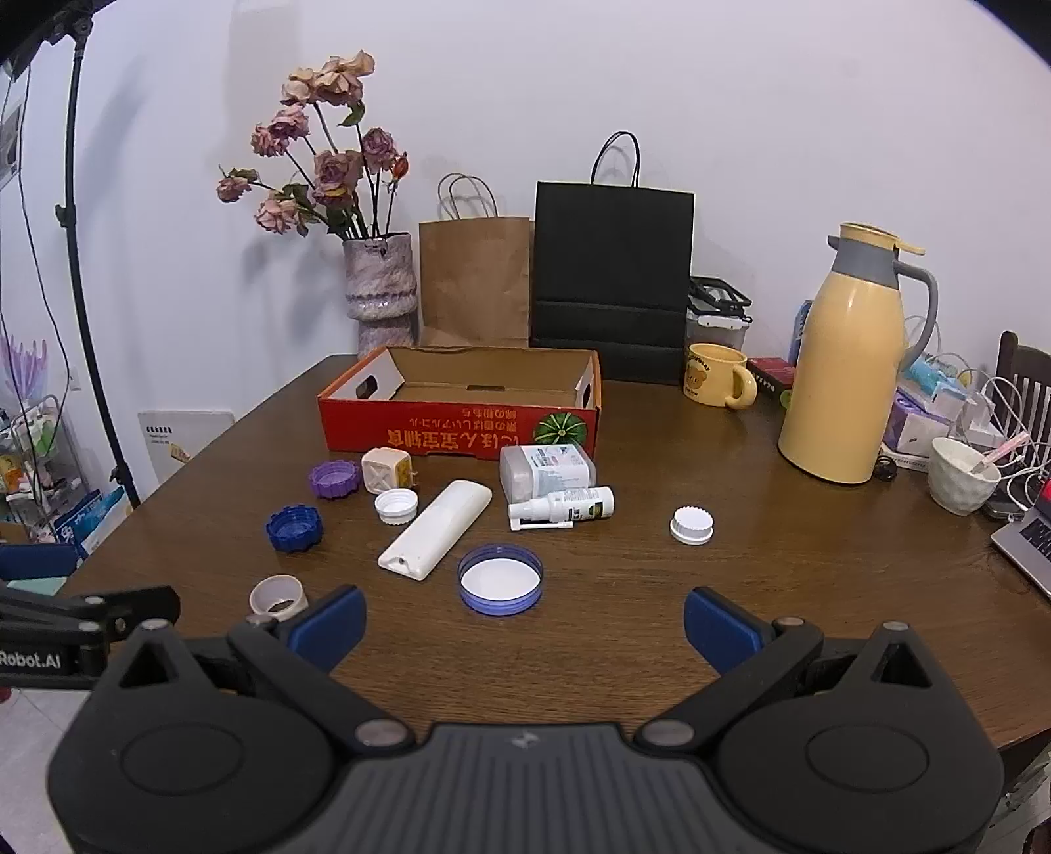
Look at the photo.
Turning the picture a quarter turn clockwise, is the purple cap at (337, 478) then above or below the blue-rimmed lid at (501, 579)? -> above
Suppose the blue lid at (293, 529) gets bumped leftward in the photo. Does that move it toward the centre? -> no
